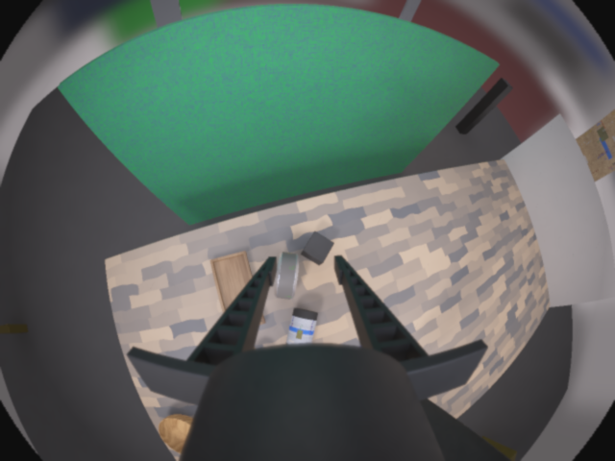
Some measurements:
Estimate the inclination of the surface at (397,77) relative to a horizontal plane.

90°

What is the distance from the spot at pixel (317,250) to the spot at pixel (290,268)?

8 centimeters

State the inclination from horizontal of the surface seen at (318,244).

0°

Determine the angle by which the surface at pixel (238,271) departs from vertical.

90°

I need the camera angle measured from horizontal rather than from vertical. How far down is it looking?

72°

